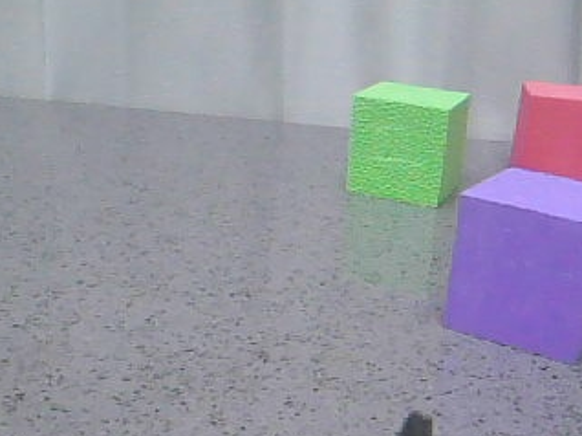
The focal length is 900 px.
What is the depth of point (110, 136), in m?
0.637
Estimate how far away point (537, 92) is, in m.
0.611
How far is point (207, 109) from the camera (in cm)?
73.1
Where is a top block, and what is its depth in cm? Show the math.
Position in the image: (407, 145)
Endpoints: (351, 137), (464, 150)
Span in pixels = √((464 - 351)² + (150 - 137)²) = 114 px
True span ≈ 7.3 cm
Distance = focal length · true span / span in pixels = 900 · 7.3 / 114 = 57.6 cm
